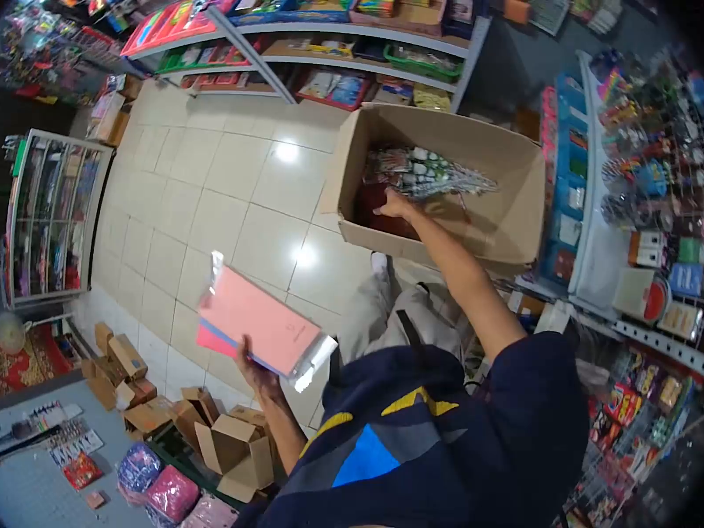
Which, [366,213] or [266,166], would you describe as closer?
[366,213]

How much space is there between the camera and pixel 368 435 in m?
0.288

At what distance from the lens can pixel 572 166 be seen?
623 mm

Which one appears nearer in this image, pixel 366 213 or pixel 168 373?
pixel 366 213

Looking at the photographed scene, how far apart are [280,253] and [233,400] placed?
3.405 feet

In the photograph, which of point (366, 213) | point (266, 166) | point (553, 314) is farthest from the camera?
point (266, 166)

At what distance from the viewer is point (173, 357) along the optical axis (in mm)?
1530

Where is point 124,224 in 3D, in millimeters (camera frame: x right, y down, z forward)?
(-1870, -340, 1643)

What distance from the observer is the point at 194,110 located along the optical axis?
1469mm

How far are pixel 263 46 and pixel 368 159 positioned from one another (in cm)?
79.2

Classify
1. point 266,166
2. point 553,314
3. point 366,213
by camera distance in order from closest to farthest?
point 553,314 < point 366,213 < point 266,166

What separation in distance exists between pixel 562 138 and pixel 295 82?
1.345m

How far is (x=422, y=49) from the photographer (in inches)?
27.24

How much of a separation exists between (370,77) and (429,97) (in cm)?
33.4

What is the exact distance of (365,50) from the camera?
2.503 feet

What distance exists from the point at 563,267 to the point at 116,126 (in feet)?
10.342

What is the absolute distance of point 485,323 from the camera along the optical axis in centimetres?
29.9

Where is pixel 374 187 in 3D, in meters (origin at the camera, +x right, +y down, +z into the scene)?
(0.074, -0.241, 0.832)

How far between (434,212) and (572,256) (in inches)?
19.94

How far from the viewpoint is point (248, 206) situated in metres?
1.498

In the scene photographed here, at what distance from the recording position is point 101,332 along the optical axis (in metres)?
1.598

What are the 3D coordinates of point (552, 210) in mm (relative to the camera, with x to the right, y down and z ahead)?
(663, -178, 702)

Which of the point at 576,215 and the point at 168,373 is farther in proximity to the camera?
the point at 168,373
